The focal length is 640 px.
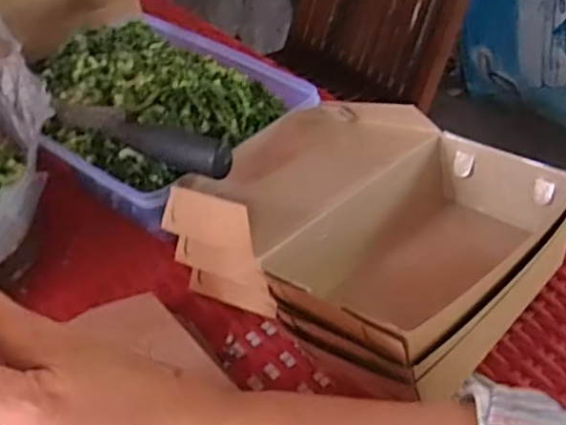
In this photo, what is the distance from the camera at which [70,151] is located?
1.737ft

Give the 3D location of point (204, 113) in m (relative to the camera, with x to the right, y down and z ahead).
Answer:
(-0.060, -0.079, 0.539)

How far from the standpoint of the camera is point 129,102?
0.557 meters

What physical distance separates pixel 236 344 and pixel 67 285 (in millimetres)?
141

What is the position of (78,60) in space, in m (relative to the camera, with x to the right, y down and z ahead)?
(-0.173, -0.131, 0.601)

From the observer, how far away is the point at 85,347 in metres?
0.271

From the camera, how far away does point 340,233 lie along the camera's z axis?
414 mm

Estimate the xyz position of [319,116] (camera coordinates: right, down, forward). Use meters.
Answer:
(0.033, -0.078, 0.533)

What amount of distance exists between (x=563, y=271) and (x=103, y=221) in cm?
36.1

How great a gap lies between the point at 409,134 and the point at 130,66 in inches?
9.89

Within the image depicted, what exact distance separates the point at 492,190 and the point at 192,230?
20.7 centimetres

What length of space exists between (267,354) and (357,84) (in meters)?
0.947

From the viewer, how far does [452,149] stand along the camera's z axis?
1.500 ft

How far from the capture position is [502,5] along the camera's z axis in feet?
5.286

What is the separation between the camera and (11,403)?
249 mm

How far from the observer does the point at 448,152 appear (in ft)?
1.508

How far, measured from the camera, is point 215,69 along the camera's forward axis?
1.891ft
